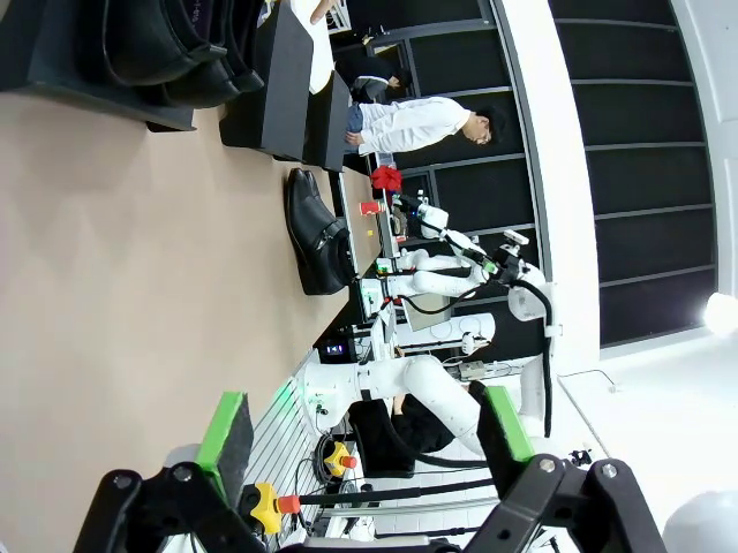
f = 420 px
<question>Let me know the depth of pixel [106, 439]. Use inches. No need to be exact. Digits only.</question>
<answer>11</answer>
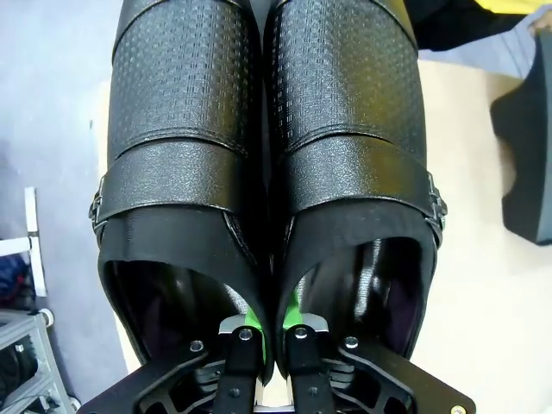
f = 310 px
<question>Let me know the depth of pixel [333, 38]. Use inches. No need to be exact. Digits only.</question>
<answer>4</answer>
